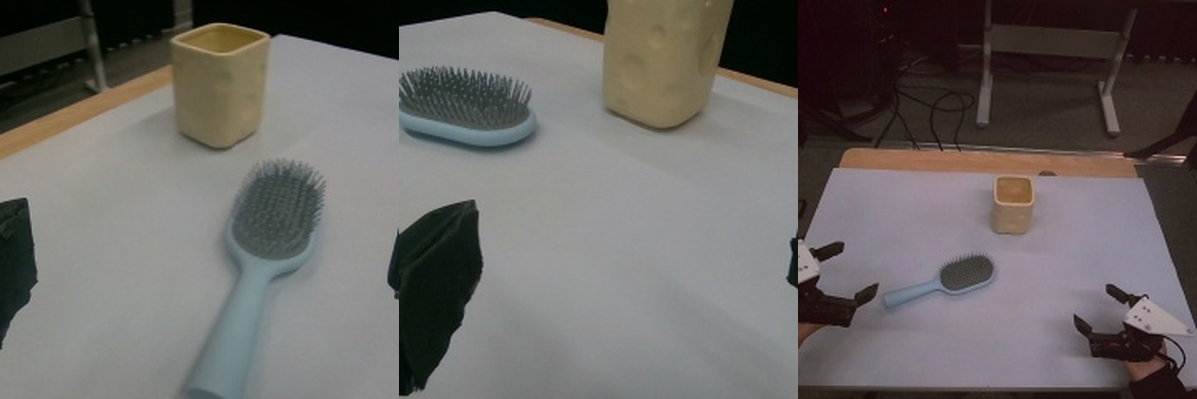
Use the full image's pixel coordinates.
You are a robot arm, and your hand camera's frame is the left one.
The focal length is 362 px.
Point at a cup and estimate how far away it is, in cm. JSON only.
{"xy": [220, 80], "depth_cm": 35.2}
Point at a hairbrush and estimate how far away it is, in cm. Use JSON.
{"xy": [261, 250], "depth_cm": 27.2}
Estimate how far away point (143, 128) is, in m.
0.462
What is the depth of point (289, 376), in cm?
22.5
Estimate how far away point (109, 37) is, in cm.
235.0
